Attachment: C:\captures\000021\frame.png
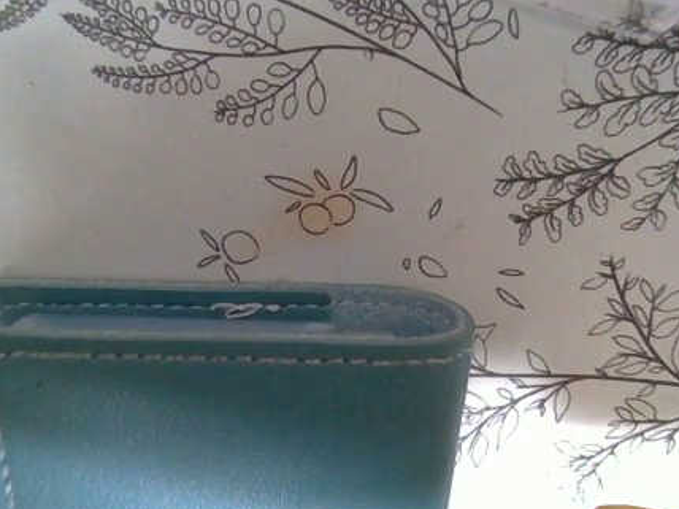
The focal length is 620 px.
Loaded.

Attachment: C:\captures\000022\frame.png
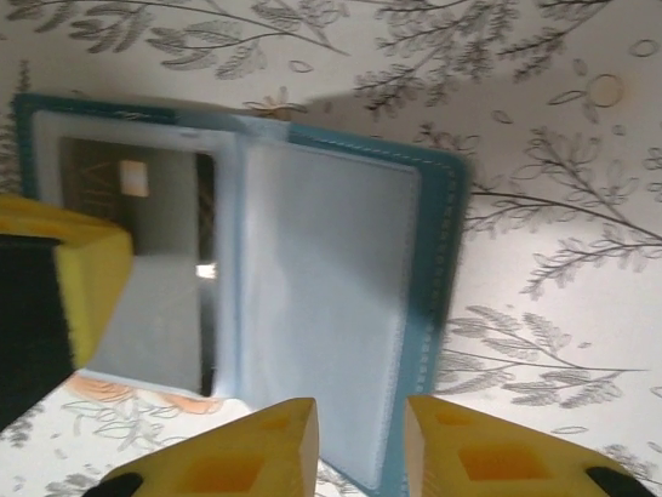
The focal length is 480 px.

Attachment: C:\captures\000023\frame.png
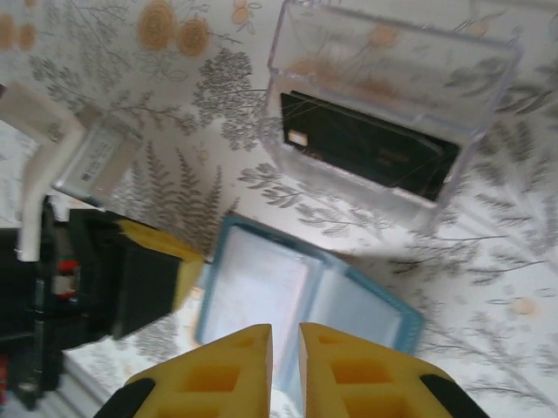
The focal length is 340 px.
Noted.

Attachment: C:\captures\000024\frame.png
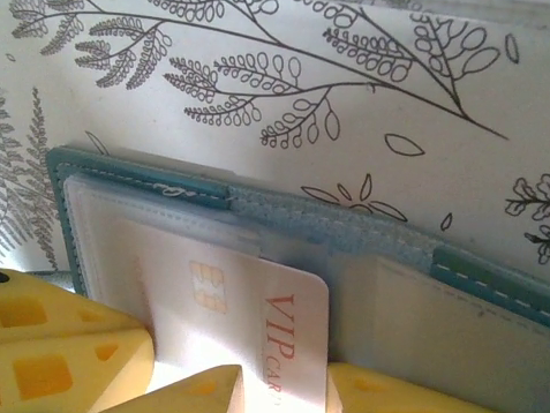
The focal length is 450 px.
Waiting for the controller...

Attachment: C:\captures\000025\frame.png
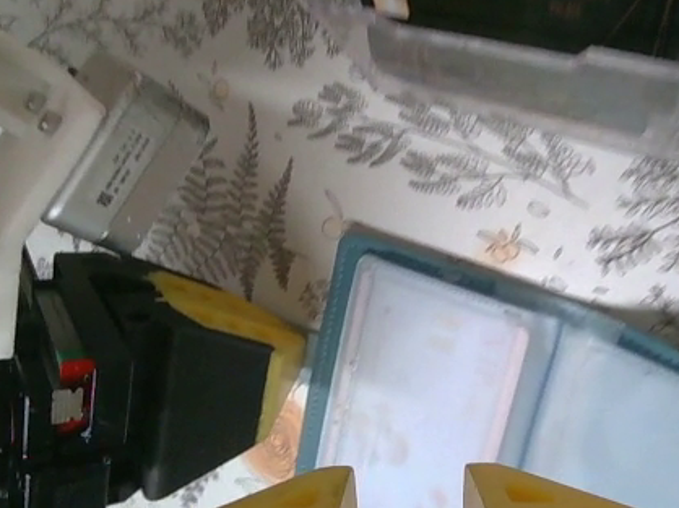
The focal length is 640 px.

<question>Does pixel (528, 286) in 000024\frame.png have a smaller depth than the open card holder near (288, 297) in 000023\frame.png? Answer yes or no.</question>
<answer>Yes.</answer>
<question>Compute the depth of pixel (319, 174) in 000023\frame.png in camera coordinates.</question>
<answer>0.220 meters.</answer>
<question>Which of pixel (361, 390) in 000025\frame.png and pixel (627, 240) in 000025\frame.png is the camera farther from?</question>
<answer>Pixel (361, 390) in 000025\frame.png.</answer>
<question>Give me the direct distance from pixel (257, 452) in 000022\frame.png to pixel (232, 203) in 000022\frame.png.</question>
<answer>0.091 meters.</answer>
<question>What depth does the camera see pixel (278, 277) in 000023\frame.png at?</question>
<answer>0.224 meters.</answer>
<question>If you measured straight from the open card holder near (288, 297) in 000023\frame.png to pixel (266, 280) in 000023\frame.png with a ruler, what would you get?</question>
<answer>0.019 meters.</answer>
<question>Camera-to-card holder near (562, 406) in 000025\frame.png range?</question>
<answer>0.186 meters.</answer>
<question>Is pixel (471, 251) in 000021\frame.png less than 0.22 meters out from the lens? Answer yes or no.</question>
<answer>Yes.</answer>
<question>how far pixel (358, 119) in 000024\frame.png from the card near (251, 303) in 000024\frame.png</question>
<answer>0.043 meters.</answer>
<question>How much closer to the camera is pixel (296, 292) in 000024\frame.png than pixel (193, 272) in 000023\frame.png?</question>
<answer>0.135 meters.</answer>
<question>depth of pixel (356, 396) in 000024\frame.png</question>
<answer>0.073 meters.</answer>
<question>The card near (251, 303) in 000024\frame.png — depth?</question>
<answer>0.092 meters.</answer>
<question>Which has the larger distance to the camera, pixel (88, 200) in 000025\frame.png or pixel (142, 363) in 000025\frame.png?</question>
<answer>Pixel (142, 363) in 000025\frame.png.</answer>
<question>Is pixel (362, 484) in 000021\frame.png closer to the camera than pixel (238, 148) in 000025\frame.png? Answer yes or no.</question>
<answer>Yes.</answer>
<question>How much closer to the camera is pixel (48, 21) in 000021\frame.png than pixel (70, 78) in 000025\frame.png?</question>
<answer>0.065 meters.</answer>
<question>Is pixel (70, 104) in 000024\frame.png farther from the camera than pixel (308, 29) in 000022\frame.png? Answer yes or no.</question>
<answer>No.</answer>
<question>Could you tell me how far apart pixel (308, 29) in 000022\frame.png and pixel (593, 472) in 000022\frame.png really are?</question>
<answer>0.127 meters.</answer>
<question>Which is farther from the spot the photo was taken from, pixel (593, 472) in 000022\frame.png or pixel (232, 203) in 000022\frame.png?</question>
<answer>Pixel (232, 203) in 000022\frame.png.</answer>
